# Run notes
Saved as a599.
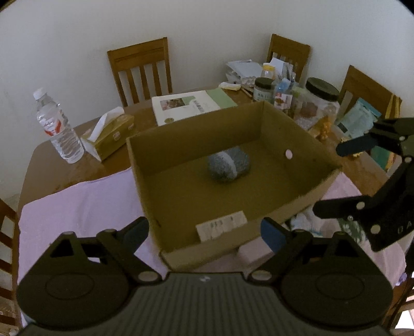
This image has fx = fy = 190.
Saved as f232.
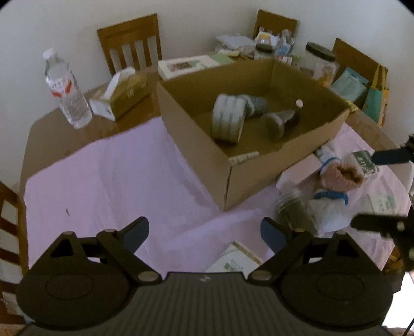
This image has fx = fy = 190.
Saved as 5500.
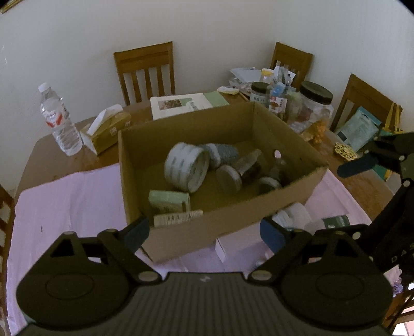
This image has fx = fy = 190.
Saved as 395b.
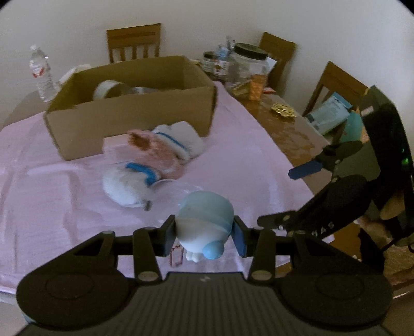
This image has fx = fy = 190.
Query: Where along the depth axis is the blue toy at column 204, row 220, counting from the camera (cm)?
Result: 12
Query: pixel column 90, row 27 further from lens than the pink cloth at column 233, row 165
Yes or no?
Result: yes
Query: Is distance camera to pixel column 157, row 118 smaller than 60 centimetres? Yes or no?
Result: yes
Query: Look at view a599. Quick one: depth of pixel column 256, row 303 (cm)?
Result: 5
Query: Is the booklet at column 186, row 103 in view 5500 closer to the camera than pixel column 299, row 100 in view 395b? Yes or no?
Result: yes
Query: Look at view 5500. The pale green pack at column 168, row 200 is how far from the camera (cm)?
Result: 29
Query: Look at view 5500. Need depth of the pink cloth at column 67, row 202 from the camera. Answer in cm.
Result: 33
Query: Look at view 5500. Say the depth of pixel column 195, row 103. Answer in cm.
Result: 56
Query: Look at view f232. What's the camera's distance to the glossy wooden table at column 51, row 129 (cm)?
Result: 40
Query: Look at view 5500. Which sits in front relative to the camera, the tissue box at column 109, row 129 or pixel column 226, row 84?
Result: tissue box at column 109, row 129
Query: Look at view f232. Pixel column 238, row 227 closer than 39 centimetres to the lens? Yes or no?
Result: yes
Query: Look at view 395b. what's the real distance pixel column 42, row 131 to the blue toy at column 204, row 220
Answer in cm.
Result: 48
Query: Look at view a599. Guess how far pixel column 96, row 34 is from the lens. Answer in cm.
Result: 80
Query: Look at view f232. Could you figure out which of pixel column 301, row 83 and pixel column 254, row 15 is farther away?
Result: pixel column 254, row 15
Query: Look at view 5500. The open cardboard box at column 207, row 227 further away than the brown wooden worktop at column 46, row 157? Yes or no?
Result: no
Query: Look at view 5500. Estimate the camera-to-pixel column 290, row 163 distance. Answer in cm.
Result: 33
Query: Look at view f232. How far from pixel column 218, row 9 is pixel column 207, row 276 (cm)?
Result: 146
